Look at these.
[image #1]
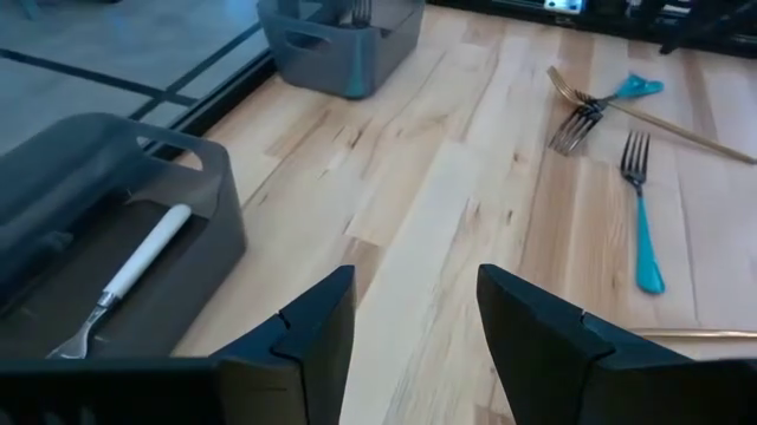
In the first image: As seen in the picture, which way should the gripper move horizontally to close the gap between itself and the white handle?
Left.

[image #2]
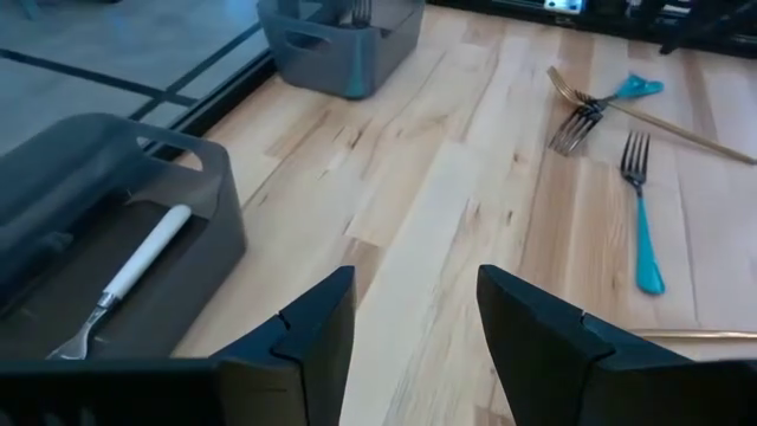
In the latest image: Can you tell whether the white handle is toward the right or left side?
Left.

